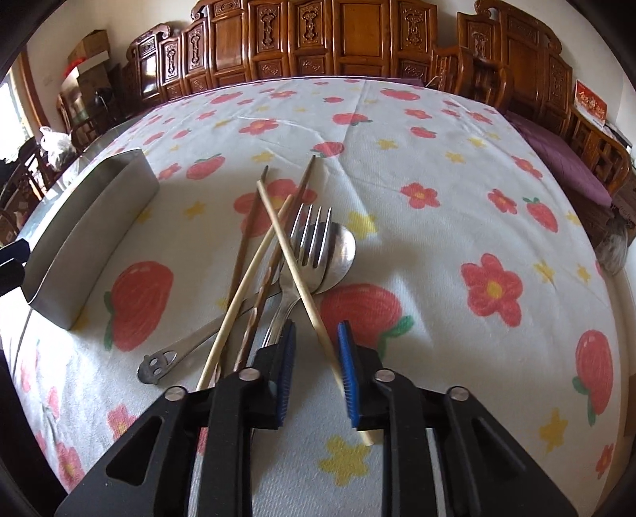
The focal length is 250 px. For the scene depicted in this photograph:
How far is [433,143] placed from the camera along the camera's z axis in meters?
0.244

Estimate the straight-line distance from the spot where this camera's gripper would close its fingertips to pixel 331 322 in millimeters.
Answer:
11

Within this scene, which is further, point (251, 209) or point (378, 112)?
point (378, 112)

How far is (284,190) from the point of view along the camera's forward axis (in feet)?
0.667

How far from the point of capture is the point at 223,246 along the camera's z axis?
173 mm

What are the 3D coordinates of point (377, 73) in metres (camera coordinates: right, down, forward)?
(0.282, -0.899, 0.839)

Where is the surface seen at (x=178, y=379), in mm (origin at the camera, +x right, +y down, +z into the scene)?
(-82, 66, 118)

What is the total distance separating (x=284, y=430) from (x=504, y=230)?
21.9 centimetres

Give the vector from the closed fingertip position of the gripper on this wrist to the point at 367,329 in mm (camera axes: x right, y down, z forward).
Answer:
(27, -3, 2)

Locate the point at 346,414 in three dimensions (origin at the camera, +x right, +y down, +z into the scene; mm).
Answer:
(15, 73, 106)

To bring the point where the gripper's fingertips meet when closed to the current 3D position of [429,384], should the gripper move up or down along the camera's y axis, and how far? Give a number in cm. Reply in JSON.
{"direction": "down", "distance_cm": 2.5}

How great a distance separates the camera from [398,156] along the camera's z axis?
8.88 inches

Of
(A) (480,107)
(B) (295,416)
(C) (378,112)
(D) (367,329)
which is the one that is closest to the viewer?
(B) (295,416)

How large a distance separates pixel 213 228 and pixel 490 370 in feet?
0.723

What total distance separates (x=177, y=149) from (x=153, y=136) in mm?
174

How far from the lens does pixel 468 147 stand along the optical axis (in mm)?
242

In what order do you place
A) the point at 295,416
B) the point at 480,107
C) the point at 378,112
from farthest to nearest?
the point at 480,107 → the point at 378,112 → the point at 295,416

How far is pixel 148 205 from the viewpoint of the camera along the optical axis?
0.219 m

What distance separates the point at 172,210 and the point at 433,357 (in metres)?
0.247

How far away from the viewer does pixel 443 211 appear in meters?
0.178

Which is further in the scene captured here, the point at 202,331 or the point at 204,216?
the point at 204,216

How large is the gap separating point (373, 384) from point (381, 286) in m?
0.079

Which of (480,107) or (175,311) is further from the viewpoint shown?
(480,107)

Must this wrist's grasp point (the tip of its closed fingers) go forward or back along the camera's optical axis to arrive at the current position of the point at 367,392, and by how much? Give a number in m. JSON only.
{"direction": "back", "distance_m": 0.058}

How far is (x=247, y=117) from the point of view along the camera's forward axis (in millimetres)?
327

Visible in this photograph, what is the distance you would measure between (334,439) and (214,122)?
0.446m

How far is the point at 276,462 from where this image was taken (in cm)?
9.3
